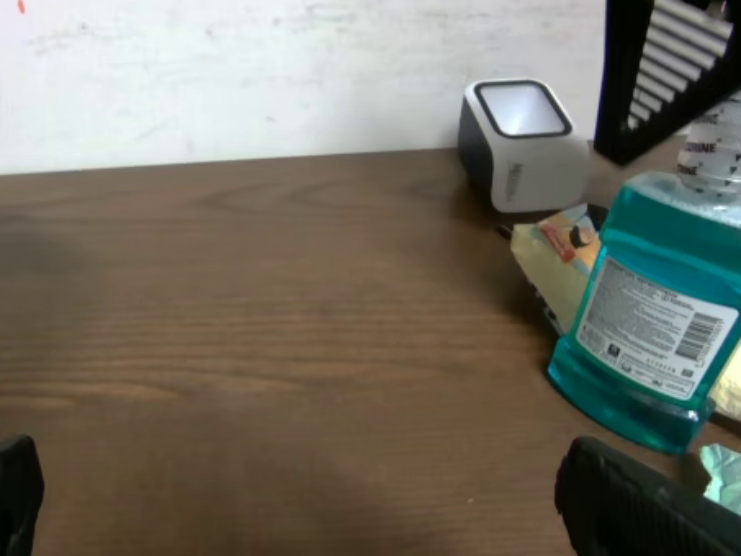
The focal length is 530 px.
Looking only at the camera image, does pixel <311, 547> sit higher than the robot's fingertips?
no
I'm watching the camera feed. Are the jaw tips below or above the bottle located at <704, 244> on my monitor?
below
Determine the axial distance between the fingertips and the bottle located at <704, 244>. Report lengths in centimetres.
13.3
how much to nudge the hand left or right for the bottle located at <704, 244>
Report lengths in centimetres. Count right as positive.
+17.2
